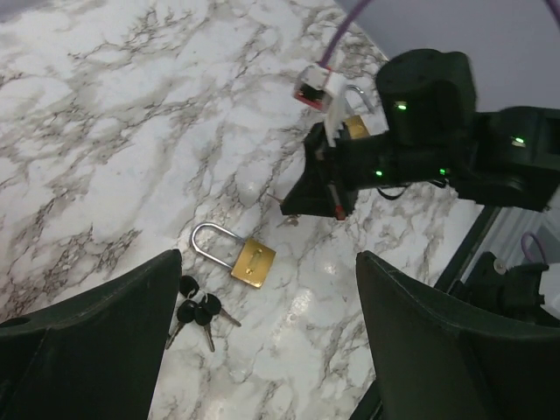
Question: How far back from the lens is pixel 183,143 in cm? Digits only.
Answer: 48.6

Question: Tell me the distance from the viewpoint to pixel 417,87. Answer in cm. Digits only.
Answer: 26.2

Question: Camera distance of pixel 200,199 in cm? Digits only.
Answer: 47.4

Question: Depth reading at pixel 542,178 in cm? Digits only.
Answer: 26.5

